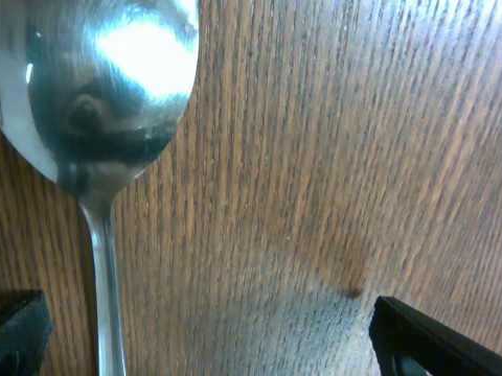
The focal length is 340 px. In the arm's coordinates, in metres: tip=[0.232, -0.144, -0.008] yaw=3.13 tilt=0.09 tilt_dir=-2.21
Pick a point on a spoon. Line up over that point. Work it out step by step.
Spoon: pixel (86, 62)
Spot straight below the gripper: (205, 301)
Error right in the image ≈ -0.025 m
Error up in the image ≈ 0.065 m
Image right, in the arm's axes = (cos(yaw), sin(yaw)) = (cos(3.13), sin(3.13)) = (-1.000, 0.012)
Image up, in the arm's axes = (-sin(yaw), cos(yaw)) = (-0.012, -1.000)
Move = error right × image right + error up × image up = -0.025 × (-1.000, 0.012) + 0.065 × (-0.012, -1.000) = (0.024, -0.065) m
Goal = tip + move = (0.232, -0.144) + (0.024, -0.065) = (0.256, -0.209) m
Length of the move = √(0.024² + (-0.065)²) = 0.069 m
Lined up already (within 0.02 m)? 0.069 ≥ 0.02, so no
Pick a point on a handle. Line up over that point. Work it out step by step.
Handle: pixel (97, 209)
Spot straight below the gripper: (205, 301)
Error right in the image ≈ -0.026 m
Error up in the image ≈ 0.031 m
Image right, in the arm's axes = (cos(yaw), sin(yaw)) = (cos(3.13), sin(3.13)) = (-1.000, 0.012)
Image up, in the arm's axes = (-sin(yaw), cos(yaw)) = (-0.012, -1.000)
Move = error right × image right + error up × image up = -0.026 × (-1.000, 0.012) + 0.031 × (-0.012, -1.000) = (0.026, -0.031) m
Goal = tip + move = (0.232, -0.144) + (0.026, -0.031) = (0.258, -0.175) m
Length of the move = √(0.026² + (-0.031)²) = 0.040 m
Lined up already (within 0.02 m)? 0.040 ≥ 0.02, so no
